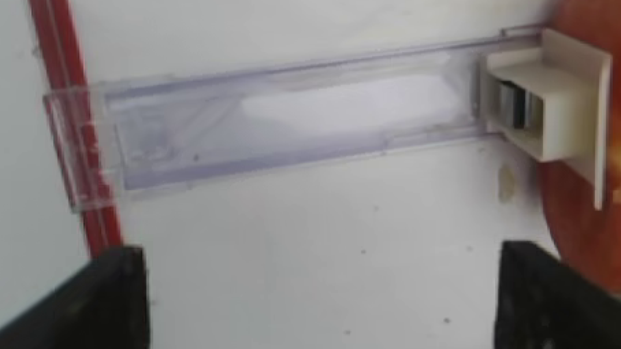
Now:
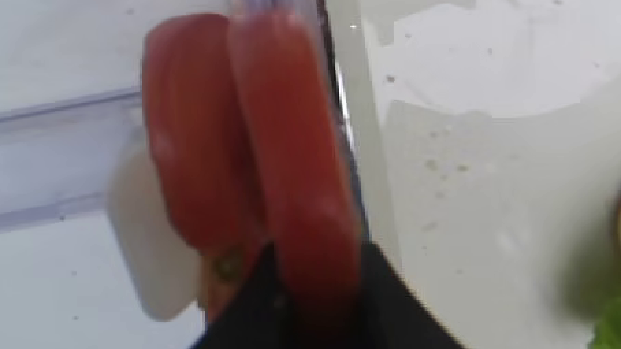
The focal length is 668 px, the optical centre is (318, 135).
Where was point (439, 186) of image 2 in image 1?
out of view
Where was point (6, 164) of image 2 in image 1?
[352, 101]
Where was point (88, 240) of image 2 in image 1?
[398, 176]
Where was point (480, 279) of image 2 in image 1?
out of view
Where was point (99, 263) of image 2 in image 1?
[400, 198]
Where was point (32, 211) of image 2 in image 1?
[360, 146]
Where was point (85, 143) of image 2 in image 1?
[423, 85]
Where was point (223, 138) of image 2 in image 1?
out of view
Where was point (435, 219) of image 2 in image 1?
out of view
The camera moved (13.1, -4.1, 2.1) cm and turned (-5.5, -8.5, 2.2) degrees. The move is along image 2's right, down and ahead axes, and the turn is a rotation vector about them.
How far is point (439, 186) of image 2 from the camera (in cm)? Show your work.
In image 1: out of view, so can't triangulate
Estimated depth ≈ 19.7 cm
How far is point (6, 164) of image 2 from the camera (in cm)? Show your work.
In image 1: (352, 101)
Lens distortion: small
Corrected for the turn = (352, 101) rotated by (5.5, 8.5, -2.2) degrees = (451, 32)
Disparity in x = 451 - 6 = 445 px
Pixels from centre = 451 - 318 = 133 px
Depth = (focal length · move right - pixels from centre · move ahead) / disparity = (668 · 13.1 - 133 · 2.1) / 445 = (8750.8 - 279.3) / 445 = 8471.5 / 445 = 19.0 cm
